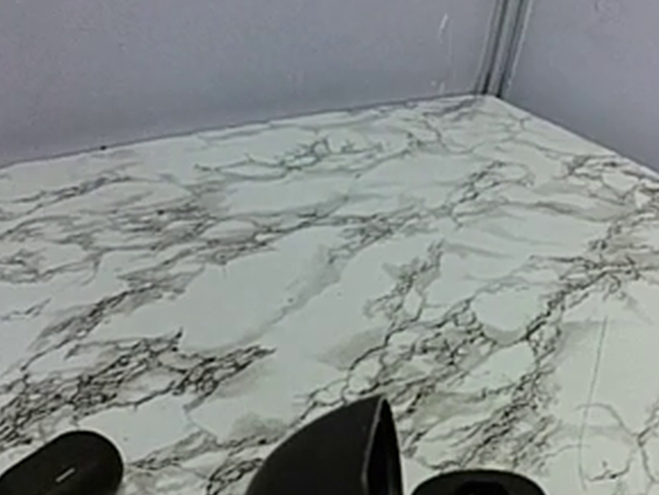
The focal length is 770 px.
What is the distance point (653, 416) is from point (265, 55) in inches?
21.14

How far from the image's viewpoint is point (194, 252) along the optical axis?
1.760ft

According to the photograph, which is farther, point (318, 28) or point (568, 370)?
point (318, 28)

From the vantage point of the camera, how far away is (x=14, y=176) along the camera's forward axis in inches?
24.01

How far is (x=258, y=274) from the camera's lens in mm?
521

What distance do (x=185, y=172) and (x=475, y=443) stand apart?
36.7 centimetres

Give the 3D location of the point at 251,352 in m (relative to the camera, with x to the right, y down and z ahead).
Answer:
(-0.045, 0.060, 0.444)

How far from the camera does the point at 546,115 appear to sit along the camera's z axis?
984 mm

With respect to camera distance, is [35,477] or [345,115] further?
[345,115]

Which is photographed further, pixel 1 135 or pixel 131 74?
pixel 131 74

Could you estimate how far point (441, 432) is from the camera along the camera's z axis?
0.398m

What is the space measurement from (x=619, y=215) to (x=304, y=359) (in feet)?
1.251

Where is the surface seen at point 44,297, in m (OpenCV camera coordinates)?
(-0.182, 0.030, 0.468)

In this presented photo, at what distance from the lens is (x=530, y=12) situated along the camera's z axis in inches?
38.13

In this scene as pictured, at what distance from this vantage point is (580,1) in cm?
90.4

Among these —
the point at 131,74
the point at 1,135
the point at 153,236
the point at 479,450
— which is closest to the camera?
the point at 479,450

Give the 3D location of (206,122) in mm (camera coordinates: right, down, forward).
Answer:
(-127, -126, 775)

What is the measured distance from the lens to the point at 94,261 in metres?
0.510

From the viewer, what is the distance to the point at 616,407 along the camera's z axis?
1.410 feet

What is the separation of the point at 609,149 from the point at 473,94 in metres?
0.207

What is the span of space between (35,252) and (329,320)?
0.211 metres

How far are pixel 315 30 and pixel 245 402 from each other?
511 millimetres

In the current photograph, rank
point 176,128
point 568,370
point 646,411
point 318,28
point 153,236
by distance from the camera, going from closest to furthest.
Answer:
point 646,411 < point 568,370 < point 153,236 < point 176,128 < point 318,28
